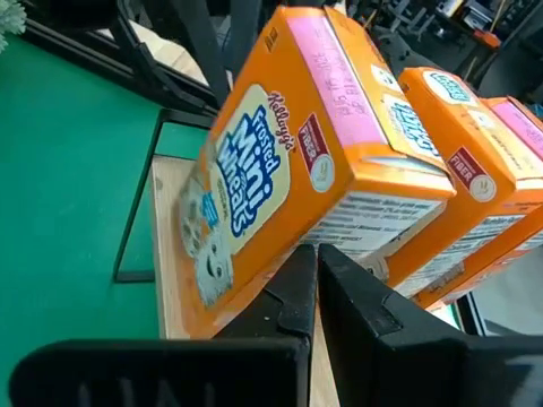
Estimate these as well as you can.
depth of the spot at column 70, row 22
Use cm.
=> Around 20.4 cm
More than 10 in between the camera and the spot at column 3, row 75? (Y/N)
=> Y
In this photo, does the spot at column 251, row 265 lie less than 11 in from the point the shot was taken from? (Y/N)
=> Y
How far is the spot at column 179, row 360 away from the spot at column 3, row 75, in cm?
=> Around 51.1 cm
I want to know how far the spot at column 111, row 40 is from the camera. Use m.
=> Around 0.530 m
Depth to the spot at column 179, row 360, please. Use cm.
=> Around 3.6 cm
